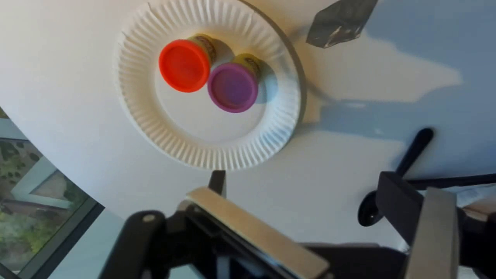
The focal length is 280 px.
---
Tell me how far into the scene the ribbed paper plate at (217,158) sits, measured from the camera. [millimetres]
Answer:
391 mm
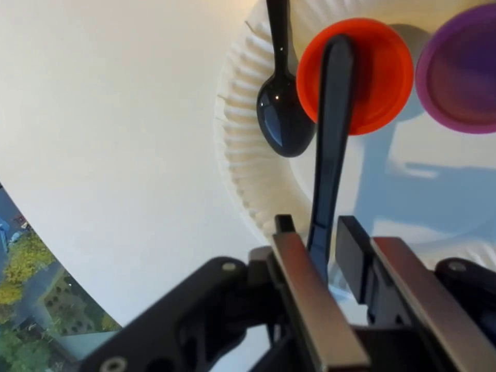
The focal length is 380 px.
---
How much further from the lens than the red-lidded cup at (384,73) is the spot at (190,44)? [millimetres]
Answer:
81 mm
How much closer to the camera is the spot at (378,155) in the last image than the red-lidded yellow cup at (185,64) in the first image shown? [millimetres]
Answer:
36 mm
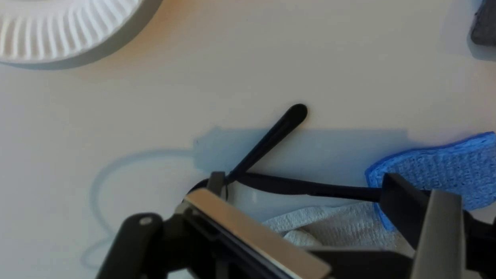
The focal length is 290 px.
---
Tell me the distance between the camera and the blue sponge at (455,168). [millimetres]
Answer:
250 mm
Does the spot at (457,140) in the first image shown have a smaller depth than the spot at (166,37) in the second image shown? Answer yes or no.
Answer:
no
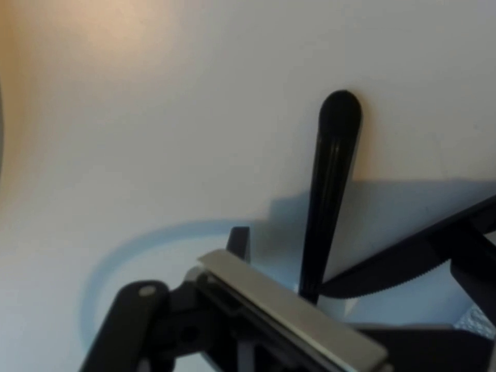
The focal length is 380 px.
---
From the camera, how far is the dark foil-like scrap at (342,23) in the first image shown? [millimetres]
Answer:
271 mm
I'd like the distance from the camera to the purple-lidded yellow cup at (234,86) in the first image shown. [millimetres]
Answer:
275 mm
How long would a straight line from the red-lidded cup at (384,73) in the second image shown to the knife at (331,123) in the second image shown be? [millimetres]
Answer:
32 mm
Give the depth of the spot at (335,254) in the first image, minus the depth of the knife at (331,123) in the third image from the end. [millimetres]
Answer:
-75 mm
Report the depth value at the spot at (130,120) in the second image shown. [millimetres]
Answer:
286 mm
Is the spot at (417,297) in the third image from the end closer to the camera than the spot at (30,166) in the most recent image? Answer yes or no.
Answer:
yes
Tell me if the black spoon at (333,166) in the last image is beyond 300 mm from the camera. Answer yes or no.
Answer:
no
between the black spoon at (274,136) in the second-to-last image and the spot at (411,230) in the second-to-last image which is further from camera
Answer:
the black spoon at (274,136) in the second-to-last image
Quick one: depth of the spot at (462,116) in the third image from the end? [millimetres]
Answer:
161 mm
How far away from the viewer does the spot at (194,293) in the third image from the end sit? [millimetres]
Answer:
101 mm
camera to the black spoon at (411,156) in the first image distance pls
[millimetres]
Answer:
325 mm
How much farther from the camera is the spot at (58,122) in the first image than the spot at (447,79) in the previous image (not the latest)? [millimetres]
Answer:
192 mm
